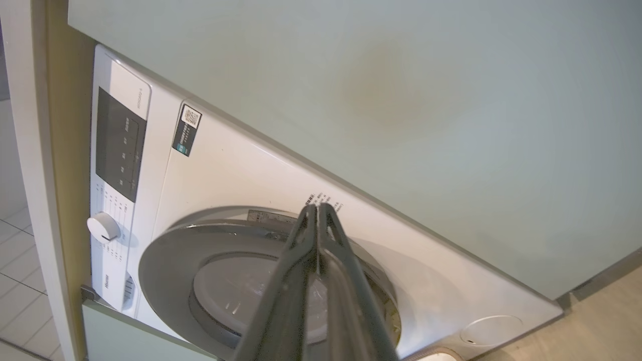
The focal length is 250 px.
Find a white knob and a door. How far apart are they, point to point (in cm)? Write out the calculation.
White knob: at (102, 228), depth ≈ 39.9 cm
Door: at (170, 260), depth ≈ 40.5 cm
Offset across the image ≈ 12.7 cm
Depth offset = 40.5 - 39.9 = 0.6 cm
Straight-line distance = sqrt(offset across the image^2 + depth offset^2) = sqrt(12.7^2 + 0.6^2) = 12.7 cm
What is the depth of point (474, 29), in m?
0.22
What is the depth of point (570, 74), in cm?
22.6
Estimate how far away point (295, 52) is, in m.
0.24
